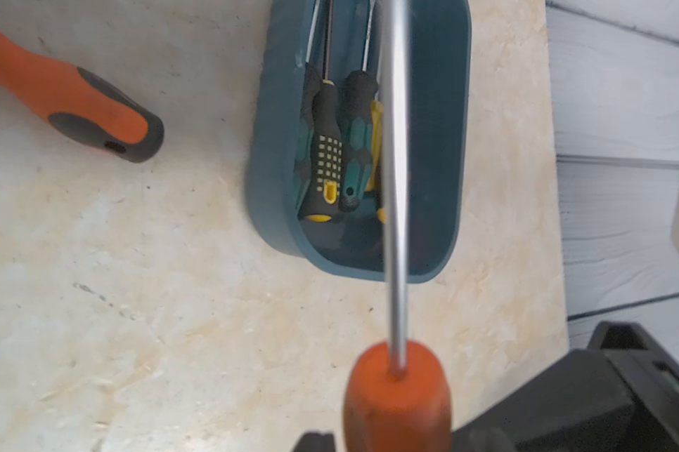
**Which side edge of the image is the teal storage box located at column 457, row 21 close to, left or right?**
Right

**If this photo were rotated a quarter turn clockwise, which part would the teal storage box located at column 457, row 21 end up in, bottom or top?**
Bottom

